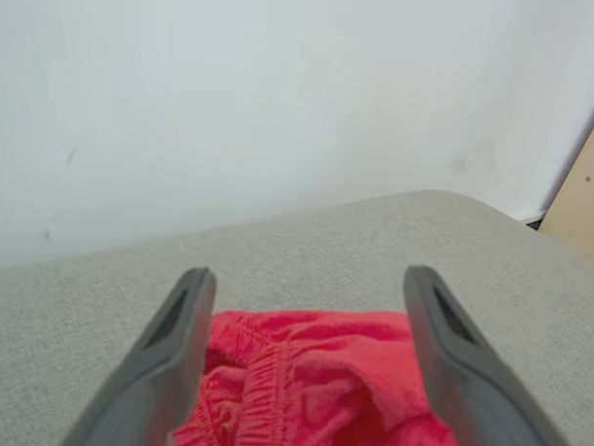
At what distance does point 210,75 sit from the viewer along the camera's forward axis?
0.500 metres

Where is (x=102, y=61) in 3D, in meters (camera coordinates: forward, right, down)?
(0.430, -0.179, -0.147)

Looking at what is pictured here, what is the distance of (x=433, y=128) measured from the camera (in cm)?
77.6

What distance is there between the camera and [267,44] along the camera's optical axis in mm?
522

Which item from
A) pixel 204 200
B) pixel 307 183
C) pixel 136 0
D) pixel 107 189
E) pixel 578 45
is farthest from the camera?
pixel 578 45

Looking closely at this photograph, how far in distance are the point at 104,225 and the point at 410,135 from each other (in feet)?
1.561

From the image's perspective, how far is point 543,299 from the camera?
427 mm

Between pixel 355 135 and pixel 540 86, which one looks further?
pixel 540 86

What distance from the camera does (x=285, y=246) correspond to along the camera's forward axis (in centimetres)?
42.6

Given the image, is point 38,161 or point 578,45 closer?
point 38,161

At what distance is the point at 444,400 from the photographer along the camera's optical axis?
79 millimetres

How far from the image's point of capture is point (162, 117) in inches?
19.41

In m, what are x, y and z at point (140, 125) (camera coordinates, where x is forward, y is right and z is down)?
(0.483, -0.161, -0.099)

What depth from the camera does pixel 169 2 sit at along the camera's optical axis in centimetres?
43.8

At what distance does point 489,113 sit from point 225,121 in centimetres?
53.2

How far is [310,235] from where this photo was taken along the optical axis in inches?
17.80

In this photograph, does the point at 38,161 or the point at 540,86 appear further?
the point at 540,86

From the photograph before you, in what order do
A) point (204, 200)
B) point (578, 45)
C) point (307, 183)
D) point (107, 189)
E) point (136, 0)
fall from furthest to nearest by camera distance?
point (578, 45) → point (307, 183) → point (204, 200) → point (107, 189) → point (136, 0)

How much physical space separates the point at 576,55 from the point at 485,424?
1043 mm

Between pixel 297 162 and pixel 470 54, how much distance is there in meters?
0.340

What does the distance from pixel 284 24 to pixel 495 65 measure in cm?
44.2

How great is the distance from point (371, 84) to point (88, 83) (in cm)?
36.9

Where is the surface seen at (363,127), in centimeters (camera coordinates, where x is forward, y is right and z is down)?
(68.3, 9.4, -13.6)
